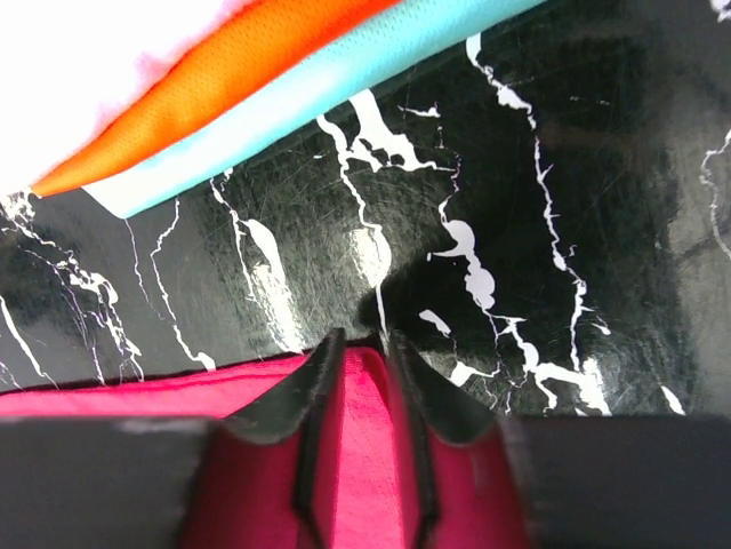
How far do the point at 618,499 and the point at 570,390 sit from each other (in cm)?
11.4

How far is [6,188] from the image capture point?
0.145 m

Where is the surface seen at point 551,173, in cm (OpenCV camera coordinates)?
(4.6, -2.7, 11.4)

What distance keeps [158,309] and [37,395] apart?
146 mm

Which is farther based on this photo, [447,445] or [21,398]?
[21,398]

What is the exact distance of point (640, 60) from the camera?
0.322 feet

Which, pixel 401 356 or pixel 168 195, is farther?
pixel 168 195

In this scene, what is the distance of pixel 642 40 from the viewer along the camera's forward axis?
9.7 centimetres

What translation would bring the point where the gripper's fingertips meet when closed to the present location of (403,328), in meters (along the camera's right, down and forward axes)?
(0.013, -0.003, 0.000)

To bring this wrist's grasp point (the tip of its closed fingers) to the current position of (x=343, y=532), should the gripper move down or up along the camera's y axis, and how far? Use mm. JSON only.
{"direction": "down", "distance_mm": 96}

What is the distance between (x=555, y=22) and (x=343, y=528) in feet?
0.679

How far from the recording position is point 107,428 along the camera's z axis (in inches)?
1.33

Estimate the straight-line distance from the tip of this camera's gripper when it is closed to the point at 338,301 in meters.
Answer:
0.016

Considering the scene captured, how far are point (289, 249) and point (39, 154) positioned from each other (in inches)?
3.16

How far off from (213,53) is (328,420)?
8.5 cm

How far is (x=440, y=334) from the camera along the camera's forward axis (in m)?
0.145

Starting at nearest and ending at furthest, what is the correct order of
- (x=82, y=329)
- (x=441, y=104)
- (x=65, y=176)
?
(x=441, y=104), (x=65, y=176), (x=82, y=329)

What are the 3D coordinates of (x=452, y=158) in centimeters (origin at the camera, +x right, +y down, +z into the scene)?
(2.3, -3.3, 12.3)

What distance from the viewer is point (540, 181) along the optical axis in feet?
0.380

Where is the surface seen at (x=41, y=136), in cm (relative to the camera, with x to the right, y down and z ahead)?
(-9.6, -4.2, 12.9)

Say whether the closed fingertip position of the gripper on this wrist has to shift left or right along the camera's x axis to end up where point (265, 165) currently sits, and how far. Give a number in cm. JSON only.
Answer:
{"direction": "left", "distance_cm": 3.3}

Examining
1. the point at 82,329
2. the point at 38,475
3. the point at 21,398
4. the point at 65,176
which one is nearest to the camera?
the point at 38,475

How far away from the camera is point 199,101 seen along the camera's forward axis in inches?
4.37

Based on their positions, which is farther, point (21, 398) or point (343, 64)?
point (21, 398)

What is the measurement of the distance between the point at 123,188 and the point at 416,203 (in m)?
0.105

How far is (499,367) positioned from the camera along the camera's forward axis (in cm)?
14.1

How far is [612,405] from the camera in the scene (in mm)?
130
